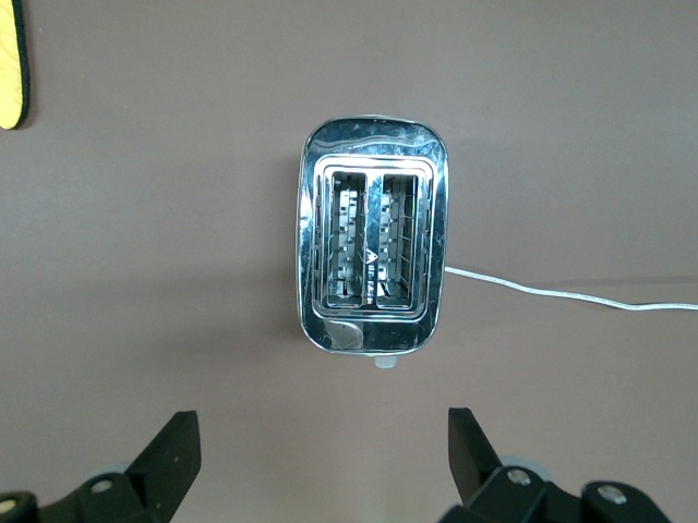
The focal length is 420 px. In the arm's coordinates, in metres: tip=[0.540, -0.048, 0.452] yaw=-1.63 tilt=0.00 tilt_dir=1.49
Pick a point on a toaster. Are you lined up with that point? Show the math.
Toaster: pixel (373, 263)
Going straight down, the gripper lands at: (340, 287)
Offset right in the picture ~ 0.036 m
Offset up in the picture ~ 0.026 m
Picture right, in the arm's axes = (cos(yaw), sin(yaw)) = (cos(-1.63), sin(-1.63)) = (-0.059, -0.998)
Picture up, in the arm's axes = (-sin(yaw), cos(yaw)) = (0.998, -0.059)
Move = offset right * picture right + offset up * picture up = 0.036 * (-0.059, -0.998) + 0.026 * (0.998, -0.059) = (0.024, -0.037) m
Target = tip + move = (0.540, -0.048) + (0.024, -0.037) = (0.564, -0.085) m
Length of the move = sqrt(0.024**2 + (-0.037)**2) = 0.044 m
Lined up (within 0.02 m)? 0.044 >= 0.02, so no
